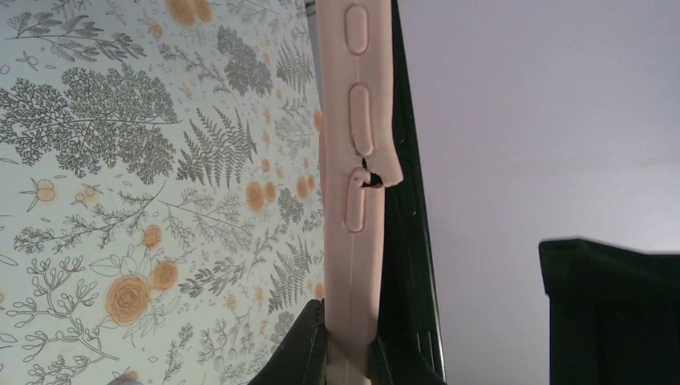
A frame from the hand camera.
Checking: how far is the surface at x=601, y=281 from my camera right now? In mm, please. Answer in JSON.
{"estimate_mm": 146}
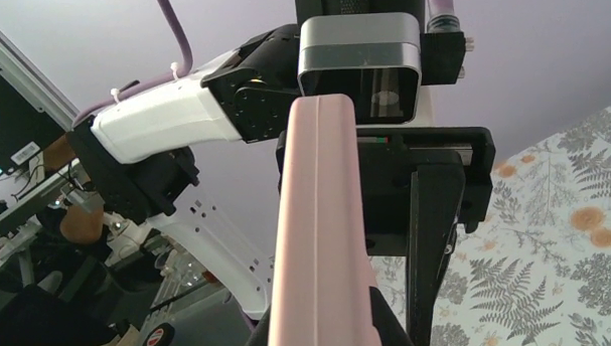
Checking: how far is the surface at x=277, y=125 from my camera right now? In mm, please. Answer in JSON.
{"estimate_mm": 297}
